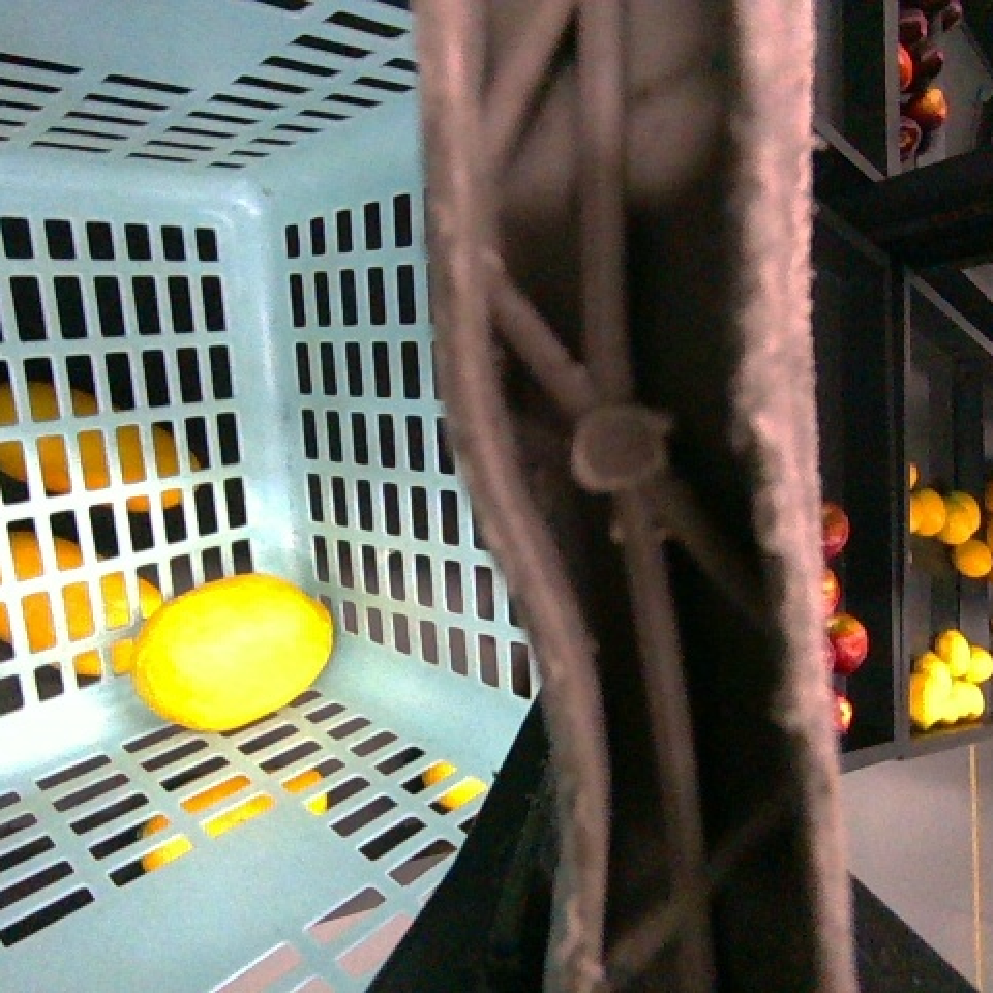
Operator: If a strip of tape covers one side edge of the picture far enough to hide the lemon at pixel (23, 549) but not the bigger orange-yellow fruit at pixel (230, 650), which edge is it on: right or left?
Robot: left
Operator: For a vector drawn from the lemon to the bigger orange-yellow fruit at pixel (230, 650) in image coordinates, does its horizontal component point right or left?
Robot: right
